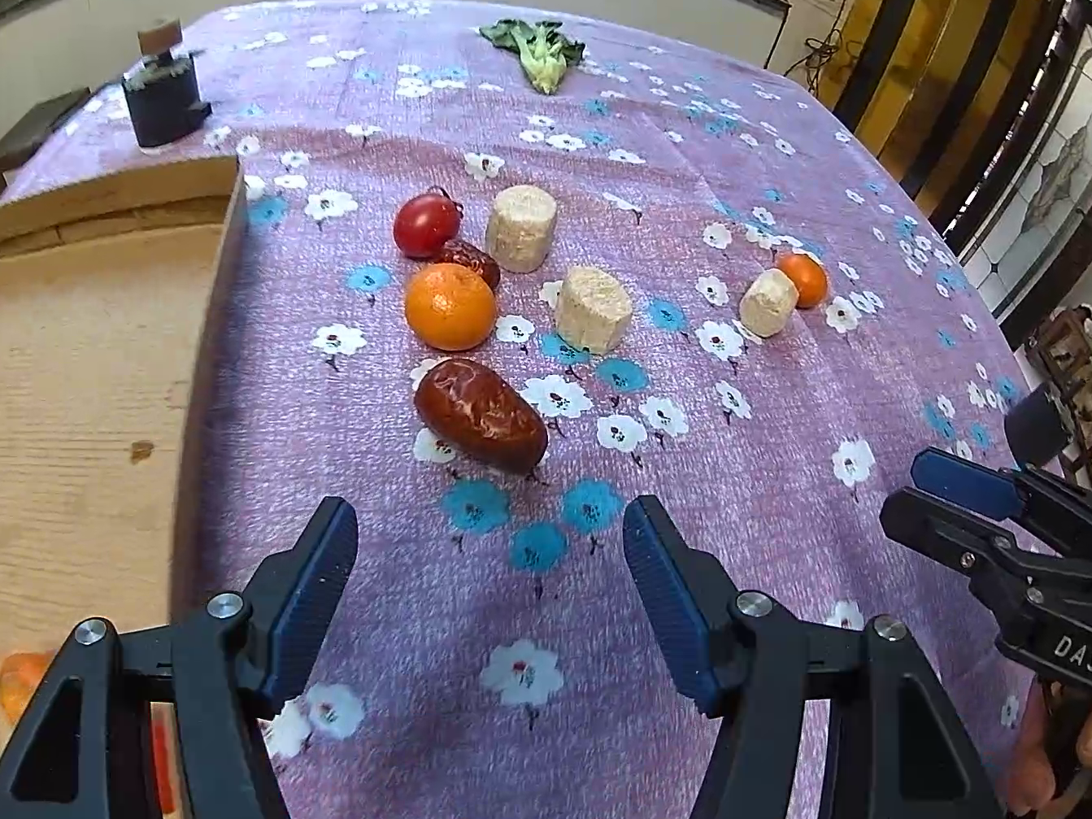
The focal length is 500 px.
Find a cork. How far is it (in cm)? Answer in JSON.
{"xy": [159, 40], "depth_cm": 23.4}
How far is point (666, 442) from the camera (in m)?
0.193
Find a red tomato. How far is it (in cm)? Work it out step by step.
Location: (425, 225)
Opposite edges: (400, 251), (452, 199)
Apparent size = √((452 − 400)² + (251 − 199)²) = 74 px
True size ≈ 3.4 cm
Distance = focal length × true size ÷ apparent size = 500 × 3.4 ÷ 74 = 23.0 cm
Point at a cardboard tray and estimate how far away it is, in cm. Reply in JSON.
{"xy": [205, 328], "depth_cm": 15.8}
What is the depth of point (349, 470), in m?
0.169
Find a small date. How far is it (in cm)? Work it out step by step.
Location: (472, 259)
Opposite edges: (443, 247), (501, 276)
Apparent size = √((501 − 443)² + (276 − 247)²) = 65 px
True size ≈ 2.9 cm
Distance = focal length × true size ÷ apparent size = 500 × 2.9 ÷ 65 = 22.3 cm
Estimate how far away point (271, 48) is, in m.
0.399
